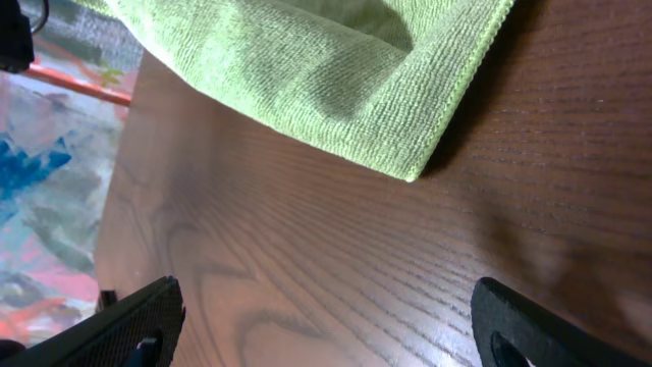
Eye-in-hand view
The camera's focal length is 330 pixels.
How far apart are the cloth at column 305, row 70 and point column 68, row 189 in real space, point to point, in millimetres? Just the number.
1169
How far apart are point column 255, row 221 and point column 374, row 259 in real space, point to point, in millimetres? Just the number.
118
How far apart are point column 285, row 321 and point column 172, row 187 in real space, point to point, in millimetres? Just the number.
292
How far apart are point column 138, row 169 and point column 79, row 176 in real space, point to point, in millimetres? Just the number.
590
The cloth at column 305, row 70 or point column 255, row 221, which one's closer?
cloth at column 305, row 70
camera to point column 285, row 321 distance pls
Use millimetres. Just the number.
198
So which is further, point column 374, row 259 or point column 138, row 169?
point column 138, row 169
